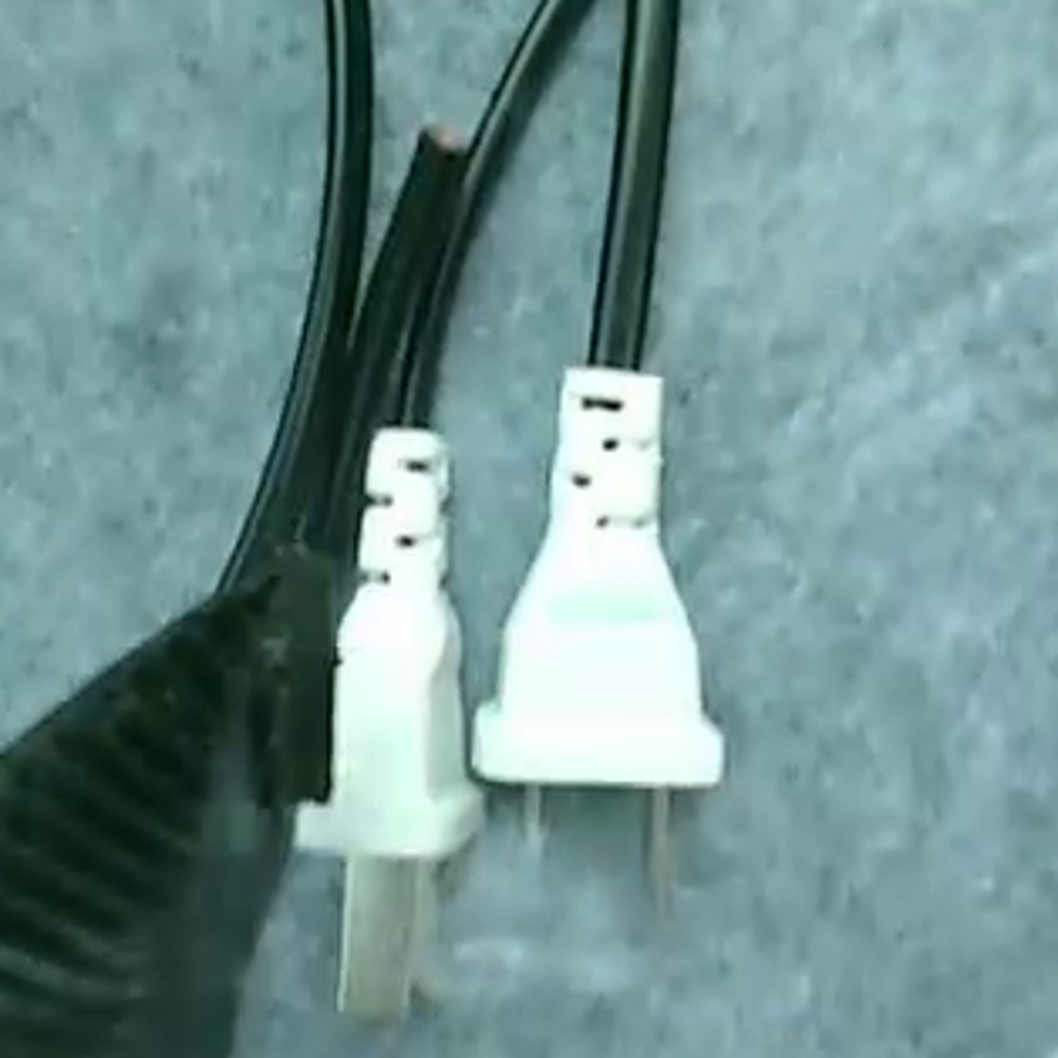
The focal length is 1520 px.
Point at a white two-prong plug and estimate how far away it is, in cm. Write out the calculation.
Pixel: (399, 813)
Endpoints: (350, 1013), (447, 521)
Apparent size = √((447 − 350)² + (1013 − 521)²) = 501 px
True size ≈ 4.9 cm
Depth = focal length × true size / apparent size = 1520 × 4.9 / 501 = 14.9 cm
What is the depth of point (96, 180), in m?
0.156
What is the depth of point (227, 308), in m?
0.156
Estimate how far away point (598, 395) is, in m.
0.148
